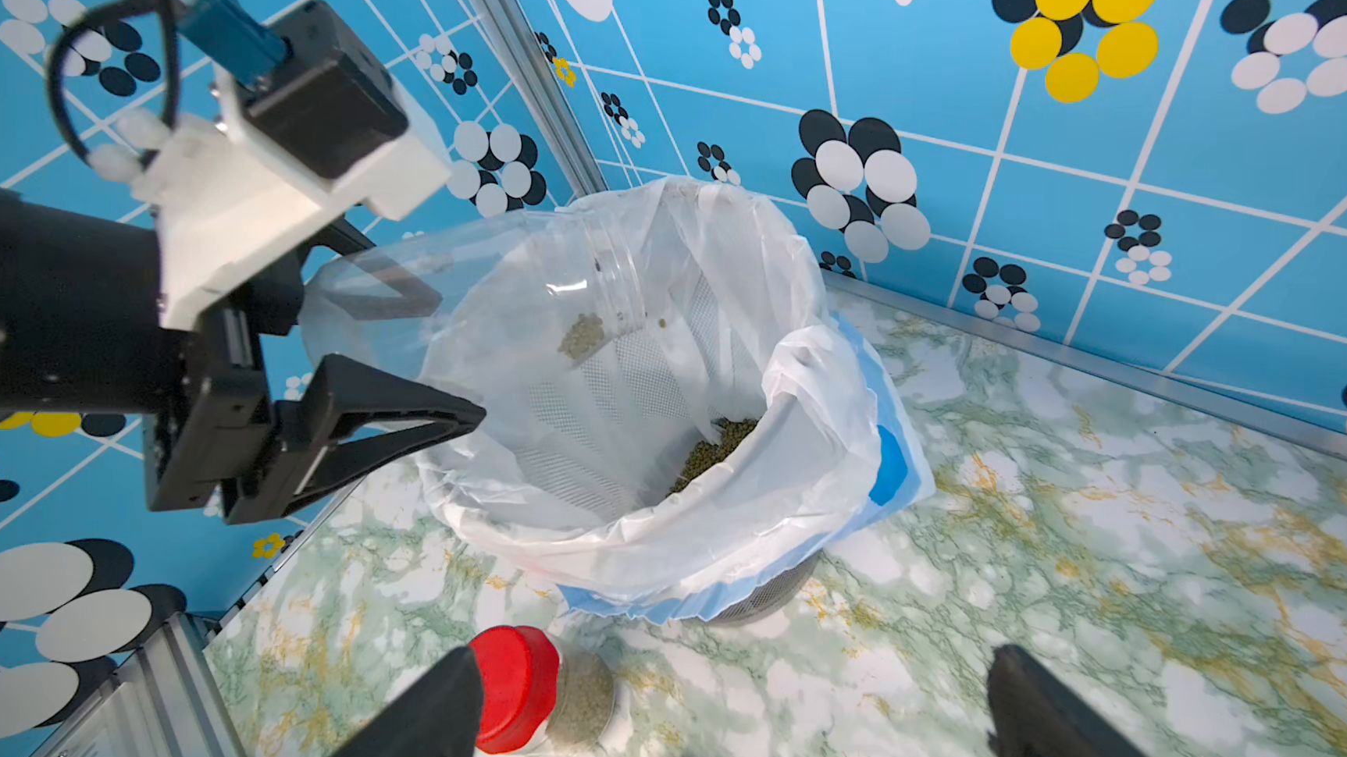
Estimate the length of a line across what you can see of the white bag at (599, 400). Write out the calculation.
Real size ≈ 21.9 cm
Edges: (418, 458), (834, 326)
Size in the image = √((834 - 418)² + (458 - 326)²) = 436 px
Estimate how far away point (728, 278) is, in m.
0.38
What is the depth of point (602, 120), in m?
0.70
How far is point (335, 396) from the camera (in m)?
0.19
